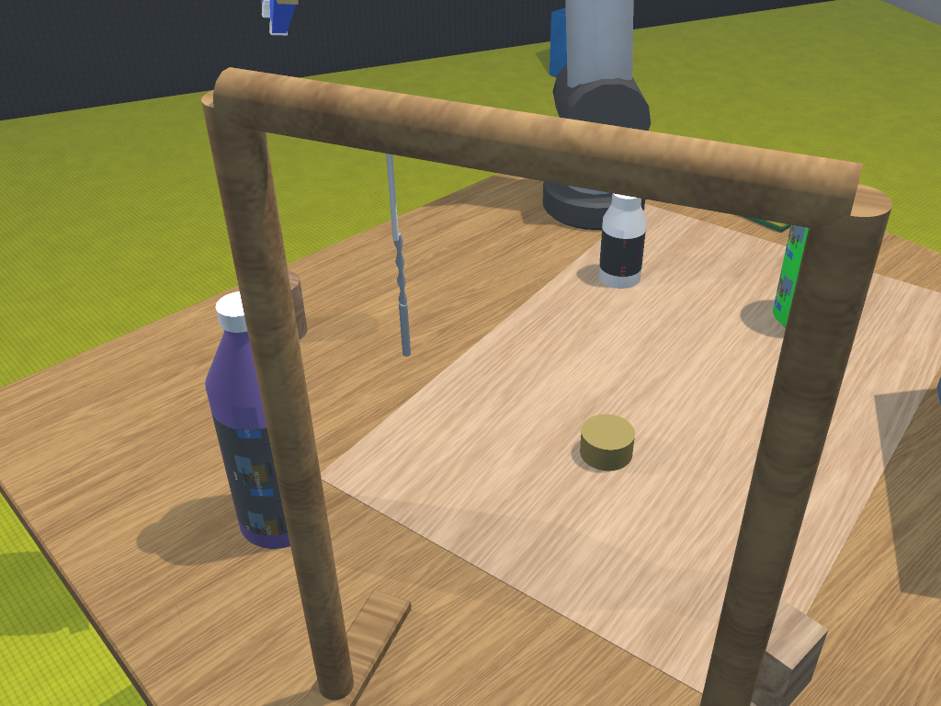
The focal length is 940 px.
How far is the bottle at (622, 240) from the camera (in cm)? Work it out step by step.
True size ≈ 4.5 cm
Edges: (601, 239), (644, 243)
Apparent size = √((644 - 601)² + (243 - 239)²) = 43 px
Depth = focal length × true size / apparent size = 940 × 4.5 / 43 = 98.4 cm
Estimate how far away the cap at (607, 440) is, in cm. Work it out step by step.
True size ≈ 4.8 cm
Edges: (607, 415), (607, 470)
Apparent size = 470 - 415 = 55 px
Depth = focal length × true size / apparent size = 940 × 4.8 / 55 = 82.0 cm
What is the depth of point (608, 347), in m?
0.923
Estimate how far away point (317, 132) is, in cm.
35.4
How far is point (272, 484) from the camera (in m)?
0.686
